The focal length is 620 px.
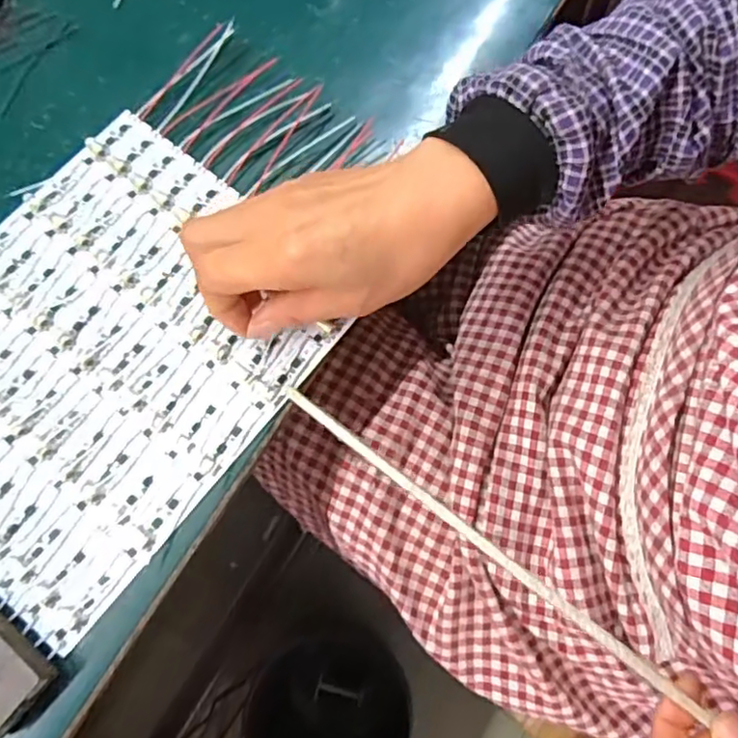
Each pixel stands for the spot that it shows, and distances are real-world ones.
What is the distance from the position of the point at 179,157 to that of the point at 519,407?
25.4 cm

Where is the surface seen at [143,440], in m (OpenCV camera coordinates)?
(-0.114, 0.036, 0.335)

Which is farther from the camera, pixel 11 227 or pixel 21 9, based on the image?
pixel 21 9

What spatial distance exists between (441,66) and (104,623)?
362 millimetres

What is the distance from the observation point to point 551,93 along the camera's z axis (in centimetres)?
27.2

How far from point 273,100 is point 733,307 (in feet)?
0.939

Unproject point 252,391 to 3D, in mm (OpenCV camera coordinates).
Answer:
(-60, 11, 337)

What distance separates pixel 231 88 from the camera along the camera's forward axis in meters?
0.386

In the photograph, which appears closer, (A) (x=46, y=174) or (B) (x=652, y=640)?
(B) (x=652, y=640)

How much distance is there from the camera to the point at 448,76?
380 mm

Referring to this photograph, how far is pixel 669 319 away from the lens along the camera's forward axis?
352 millimetres

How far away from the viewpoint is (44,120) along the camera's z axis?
0.395 m

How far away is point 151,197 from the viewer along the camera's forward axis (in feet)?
1.221

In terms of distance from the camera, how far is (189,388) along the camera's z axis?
0.340 m

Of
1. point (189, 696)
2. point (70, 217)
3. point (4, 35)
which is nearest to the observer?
point (70, 217)

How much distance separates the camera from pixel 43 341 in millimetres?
354

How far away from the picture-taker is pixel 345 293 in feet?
0.943

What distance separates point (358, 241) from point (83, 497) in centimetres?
19.1

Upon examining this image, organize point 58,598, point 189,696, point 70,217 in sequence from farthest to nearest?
point 189,696
point 70,217
point 58,598

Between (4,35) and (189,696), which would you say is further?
(189,696)

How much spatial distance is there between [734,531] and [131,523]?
27.8 centimetres

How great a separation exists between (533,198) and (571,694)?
30.1 cm

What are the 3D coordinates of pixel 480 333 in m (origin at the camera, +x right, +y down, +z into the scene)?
(0.075, -0.024, 0.405)
